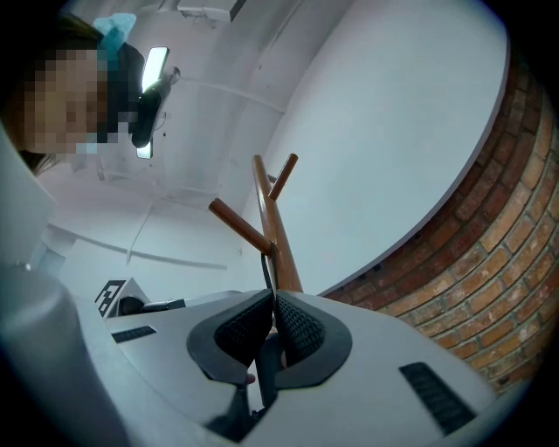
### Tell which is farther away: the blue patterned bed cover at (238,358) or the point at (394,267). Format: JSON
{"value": null}

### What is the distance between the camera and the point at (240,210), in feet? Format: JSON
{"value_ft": 8}

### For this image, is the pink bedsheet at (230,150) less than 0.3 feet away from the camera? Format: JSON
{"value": null}

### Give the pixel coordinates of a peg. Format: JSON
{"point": [237, 224]}

